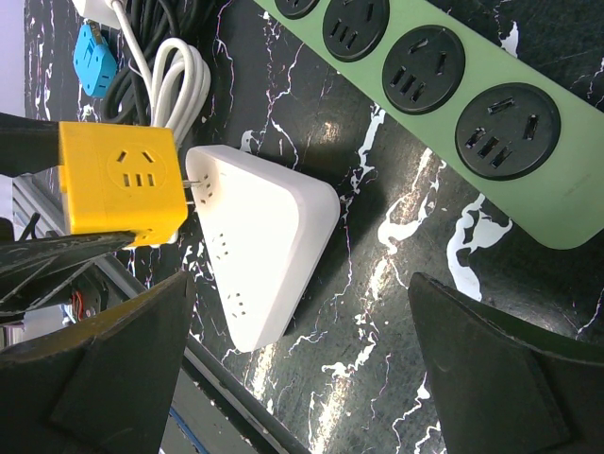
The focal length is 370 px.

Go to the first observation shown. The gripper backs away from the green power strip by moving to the left.
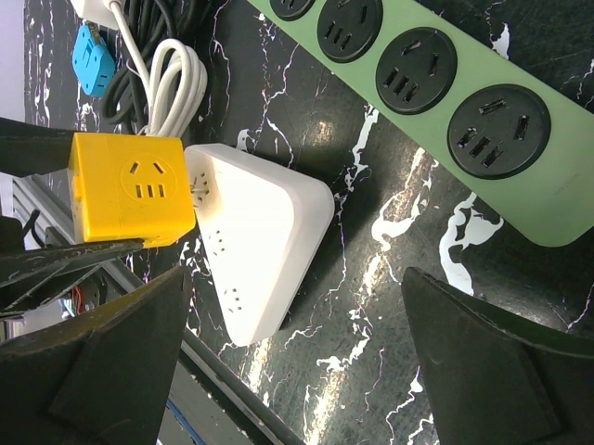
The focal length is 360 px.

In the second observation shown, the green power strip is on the right.
